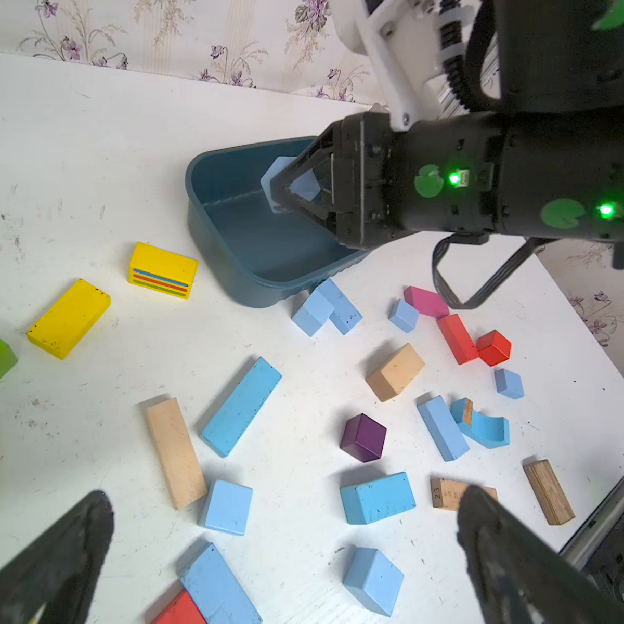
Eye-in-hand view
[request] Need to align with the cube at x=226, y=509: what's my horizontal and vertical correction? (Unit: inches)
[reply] 1.7 left and 6.0 down
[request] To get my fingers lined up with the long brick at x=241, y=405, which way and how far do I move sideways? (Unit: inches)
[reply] 1.6 left
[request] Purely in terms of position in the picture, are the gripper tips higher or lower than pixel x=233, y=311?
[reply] lower
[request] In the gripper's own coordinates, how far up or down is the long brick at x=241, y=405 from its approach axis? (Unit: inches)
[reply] 4.9 down
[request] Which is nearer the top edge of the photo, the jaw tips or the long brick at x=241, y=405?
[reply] the long brick at x=241, y=405
